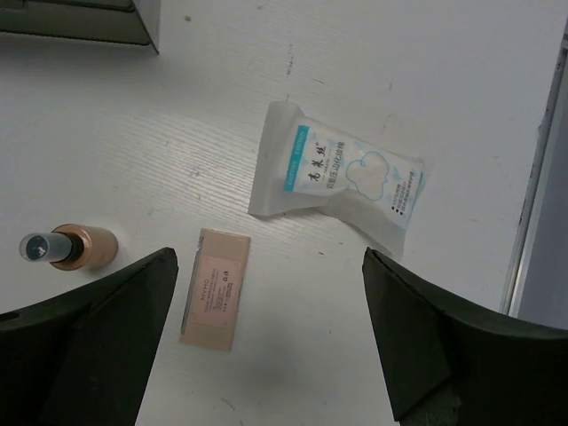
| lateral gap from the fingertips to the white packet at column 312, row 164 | 3 centimeters to the right |
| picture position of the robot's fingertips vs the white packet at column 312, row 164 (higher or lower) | lower |
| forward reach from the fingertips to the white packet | 15 centimeters |
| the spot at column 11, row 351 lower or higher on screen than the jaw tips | lower |
